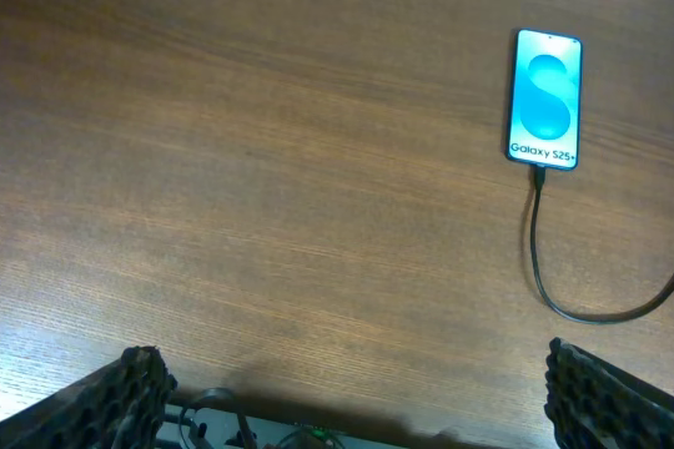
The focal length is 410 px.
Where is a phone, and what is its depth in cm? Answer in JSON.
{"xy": [548, 61], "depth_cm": 43.9}
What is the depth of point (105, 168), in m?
0.38
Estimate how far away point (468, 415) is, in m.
0.36
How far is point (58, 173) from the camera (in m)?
0.37
